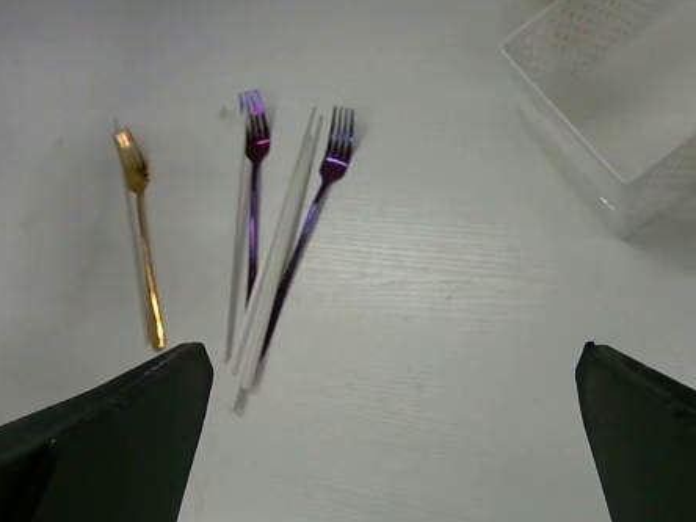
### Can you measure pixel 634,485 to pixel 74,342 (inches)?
Approx. 21.4 inches.

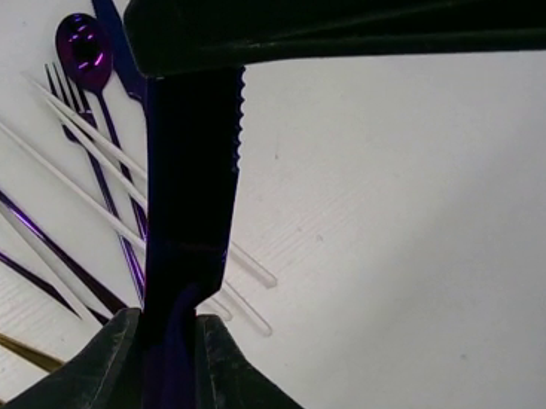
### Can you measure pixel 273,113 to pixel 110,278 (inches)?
Approx. 6.9 inches.

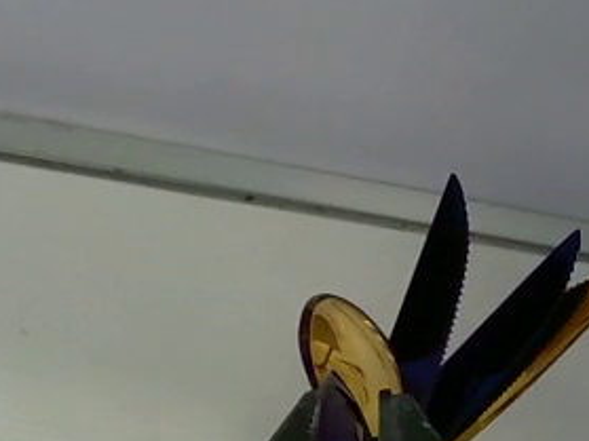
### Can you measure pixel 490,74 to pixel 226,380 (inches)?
Approx. 8.0 inches.

